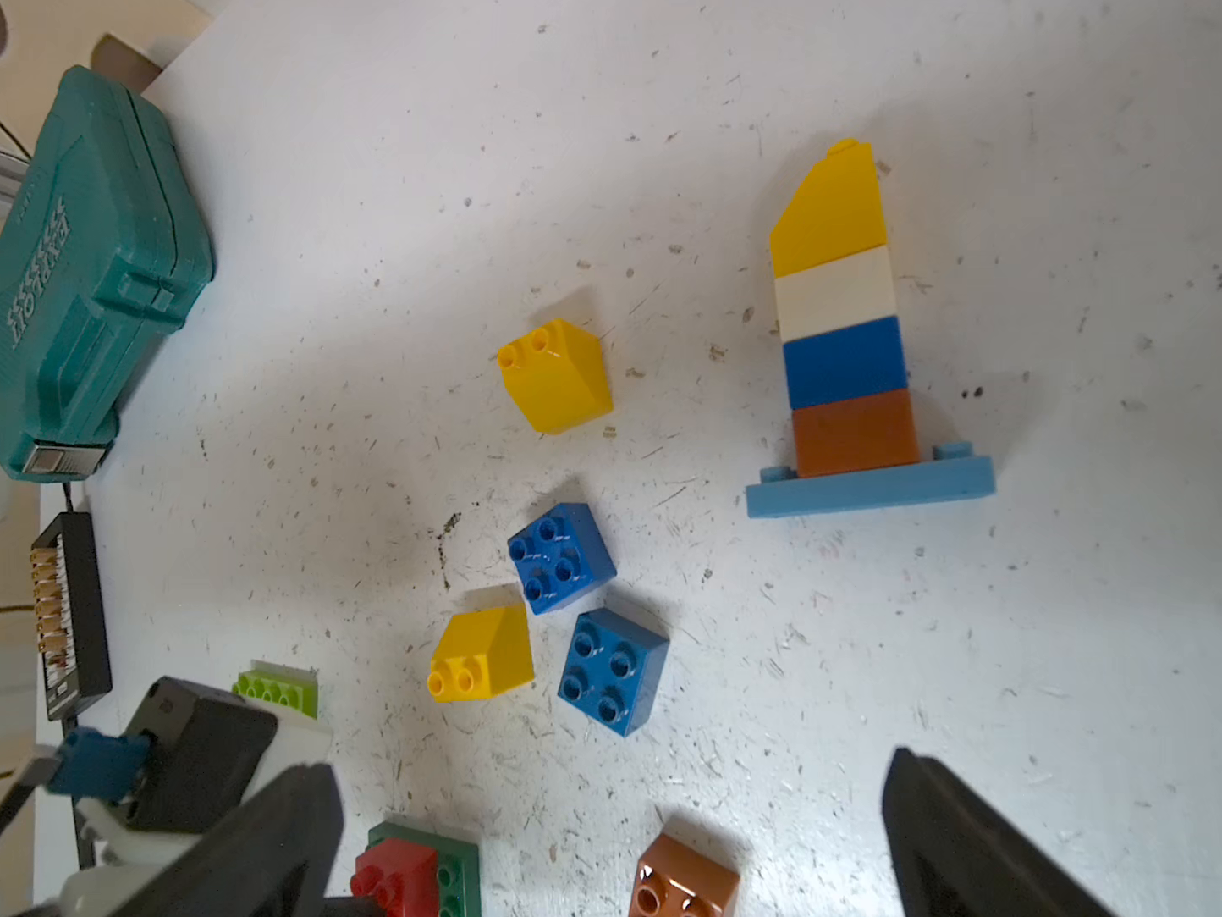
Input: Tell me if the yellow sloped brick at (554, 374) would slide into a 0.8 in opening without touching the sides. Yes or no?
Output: No
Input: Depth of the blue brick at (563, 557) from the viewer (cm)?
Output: 21.9 cm, roughly.
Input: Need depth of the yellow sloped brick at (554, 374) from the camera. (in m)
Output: That's 0.221 m.
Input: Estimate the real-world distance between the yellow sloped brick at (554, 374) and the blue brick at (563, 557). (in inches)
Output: approx 2.6 in
